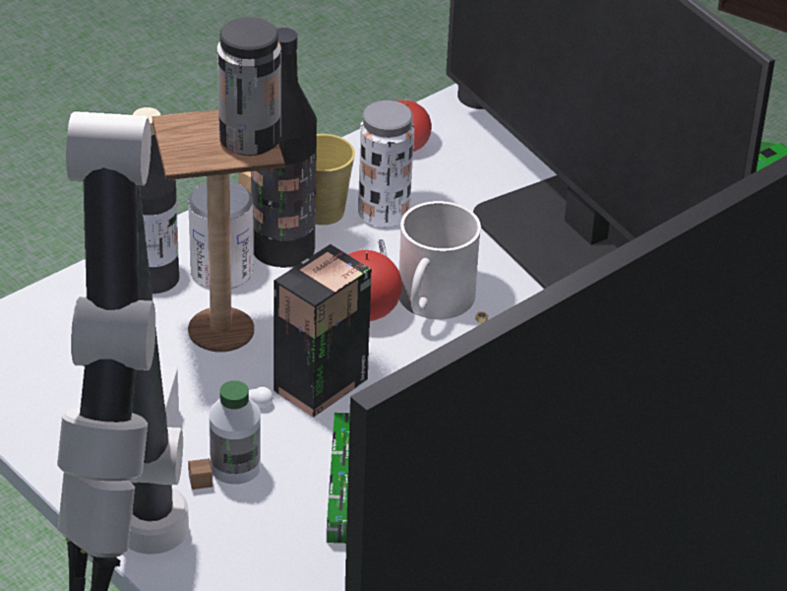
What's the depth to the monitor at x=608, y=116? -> It's about 2.54 m away.
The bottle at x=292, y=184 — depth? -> Its depth is about 2.57 m.
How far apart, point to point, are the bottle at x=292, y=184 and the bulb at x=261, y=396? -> My estimate is 0.27 m.
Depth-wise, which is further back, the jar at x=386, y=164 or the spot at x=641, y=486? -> The jar at x=386, y=164 is more distant.
